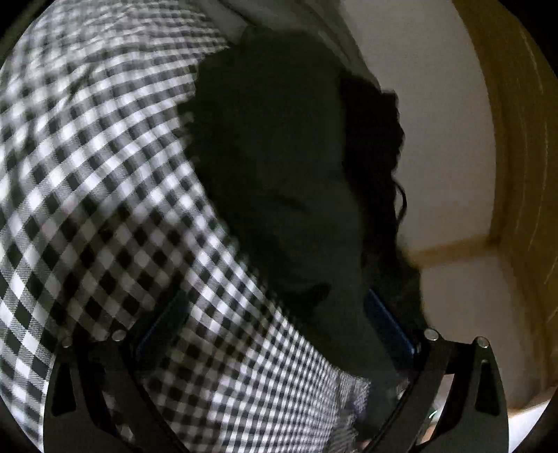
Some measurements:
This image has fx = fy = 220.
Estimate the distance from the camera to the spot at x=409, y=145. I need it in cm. 84.7
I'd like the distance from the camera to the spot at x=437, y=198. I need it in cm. 96.3
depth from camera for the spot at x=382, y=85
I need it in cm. 70.7
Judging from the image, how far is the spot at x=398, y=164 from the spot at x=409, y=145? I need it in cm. 11.6
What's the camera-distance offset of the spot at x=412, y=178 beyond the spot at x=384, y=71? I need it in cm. 28.7
